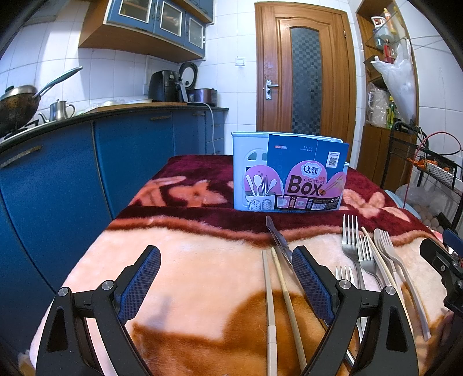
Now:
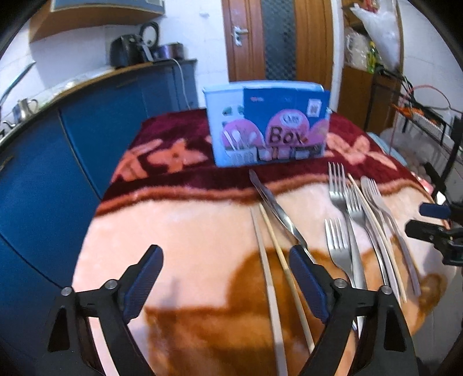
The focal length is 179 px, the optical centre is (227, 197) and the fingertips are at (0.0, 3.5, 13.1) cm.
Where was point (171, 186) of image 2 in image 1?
[187, 219]
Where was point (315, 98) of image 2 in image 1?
[335, 151]
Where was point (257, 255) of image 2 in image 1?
[262, 295]
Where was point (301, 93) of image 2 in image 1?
[322, 143]
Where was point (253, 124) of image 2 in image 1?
[274, 171]
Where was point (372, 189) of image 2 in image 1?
[385, 240]
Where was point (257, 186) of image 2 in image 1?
[271, 231]
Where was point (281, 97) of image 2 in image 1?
[303, 146]
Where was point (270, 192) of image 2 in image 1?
[283, 238]
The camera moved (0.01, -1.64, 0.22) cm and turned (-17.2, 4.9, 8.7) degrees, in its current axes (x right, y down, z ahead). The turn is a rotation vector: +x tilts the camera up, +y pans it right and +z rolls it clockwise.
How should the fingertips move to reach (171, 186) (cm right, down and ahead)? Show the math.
Match in image 1: (187, 219)
Lens distortion: too large to triangulate
Depth ≈ 22.8 cm
Right of the camera ≈ -7.4 cm
Down from the camera ≈ -1.5 cm
From the fingertips = (right, down, depth) − fingertips = (-7.4, -1.5, 22.8) − (0.0, 3.5, 13.1) = (-7.4, -5.0, 9.7) cm
Between the fingers? no
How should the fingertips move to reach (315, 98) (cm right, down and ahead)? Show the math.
Match in image 1: (335, 151)
Lens distortion: too large to triangulate
Depth ≈ 18.1 cm
Right of the camera ≈ 11.1 cm
Down from the camera ≈ -12.6 cm
From the fingertips = (right, down, depth) − fingertips = (11.1, -12.6, 18.1) − (0.0, 3.5, 13.1) = (11.1, -16.1, 5.0) cm
Between the fingers? no
